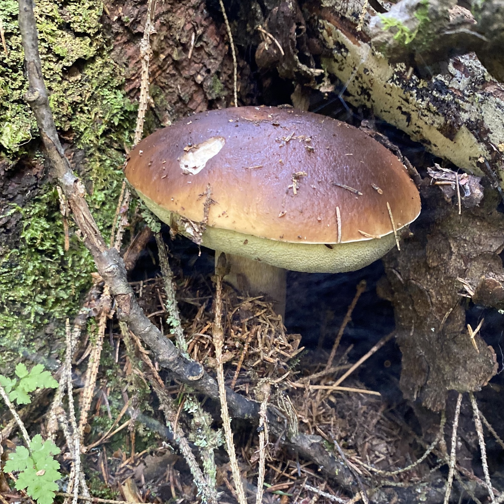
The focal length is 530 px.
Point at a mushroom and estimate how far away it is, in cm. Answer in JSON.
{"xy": [274, 193], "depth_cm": 22.2}
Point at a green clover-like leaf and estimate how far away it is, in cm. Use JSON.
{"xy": [37, 470], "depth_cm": 24.2}
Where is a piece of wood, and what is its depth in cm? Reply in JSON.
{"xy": [134, 498], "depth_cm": 26.4}
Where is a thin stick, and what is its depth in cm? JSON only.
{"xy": [224, 406], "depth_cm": 25.1}
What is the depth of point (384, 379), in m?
0.336
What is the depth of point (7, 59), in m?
0.247
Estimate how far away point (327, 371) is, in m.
0.324
